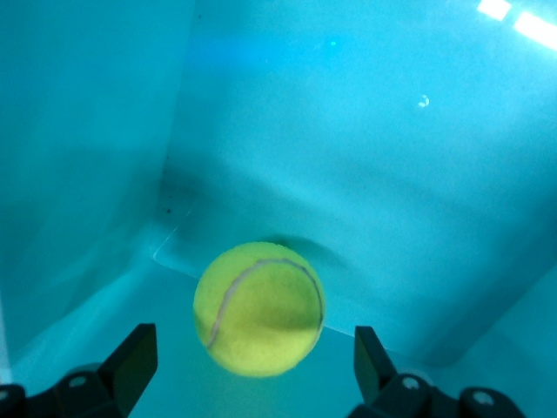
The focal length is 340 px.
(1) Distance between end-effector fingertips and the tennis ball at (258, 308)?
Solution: Around 11 millimeters
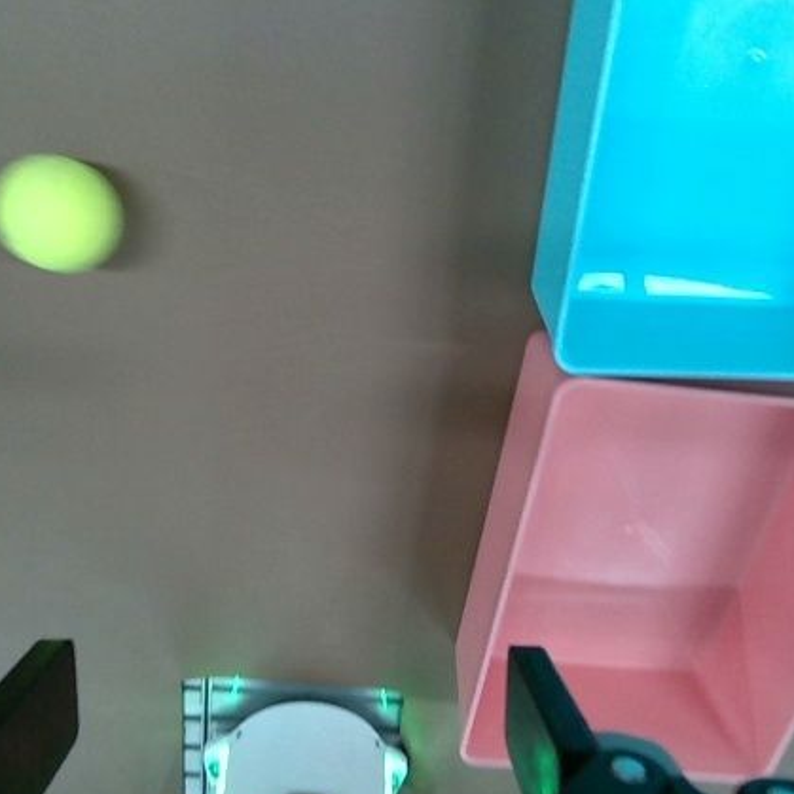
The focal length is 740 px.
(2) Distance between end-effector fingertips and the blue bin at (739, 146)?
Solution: Around 416 millimeters
